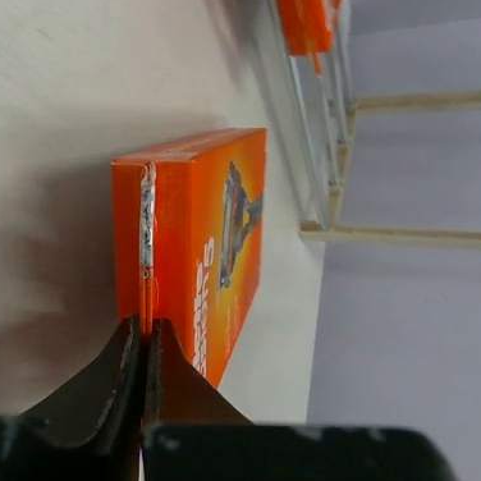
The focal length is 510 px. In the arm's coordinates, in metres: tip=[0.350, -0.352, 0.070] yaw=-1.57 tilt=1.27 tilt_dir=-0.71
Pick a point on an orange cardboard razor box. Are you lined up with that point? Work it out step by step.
Orange cardboard razor box: at (210, 175)
Spot straight below the gripper: (22, 312)
Gap right in the picture ≈ 0.020 m
Gap up in the picture ≈ 0.046 m
Picture right, in the arm's axes = (cos(yaw), sin(yaw)) = (cos(-1.57), sin(-1.57)) = (0.001, -1.000)
Picture up, in the arm's axes = (-sin(yaw), cos(yaw)) = (1.000, 0.001)
Move = gap right × picture right + gap up × picture up = 0.020 × (0.001, -1.000) + 0.046 × (1.000, 0.001) = (0.046, -0.020) m
Goal = tip + move = (0.350, -0.352) + (0.046, -0.020) = (0.396, -0.372) m
Length of the move = √(0.046² + (-0.020)²) = 0.050 m
Lined up (within 0.02 m)? 0.050 ≥ 0.02, so no
